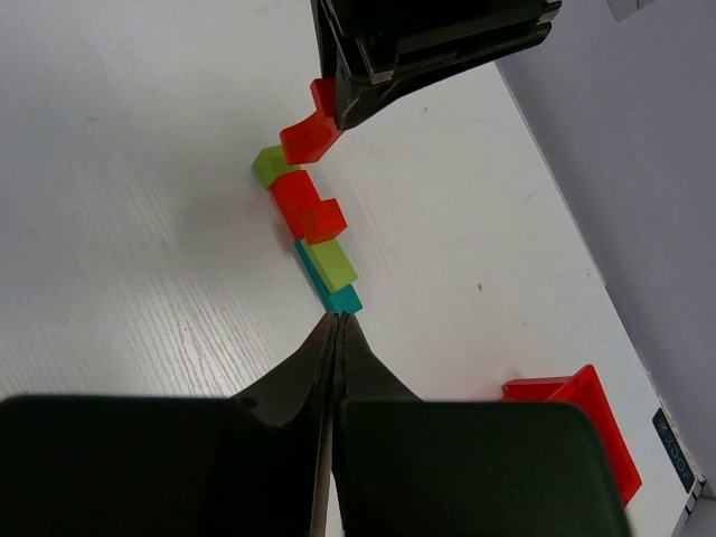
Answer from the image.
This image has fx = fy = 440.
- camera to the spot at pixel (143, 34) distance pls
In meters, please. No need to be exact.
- 0.34 meters
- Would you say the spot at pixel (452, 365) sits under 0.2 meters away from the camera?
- no
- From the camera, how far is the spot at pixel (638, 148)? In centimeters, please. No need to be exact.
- 53 centimeters
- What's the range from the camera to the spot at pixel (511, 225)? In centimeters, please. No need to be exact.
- 52 centimeters
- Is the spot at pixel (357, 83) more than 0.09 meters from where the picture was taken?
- yes
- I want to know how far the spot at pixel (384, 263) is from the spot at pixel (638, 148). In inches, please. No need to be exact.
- 14 inches
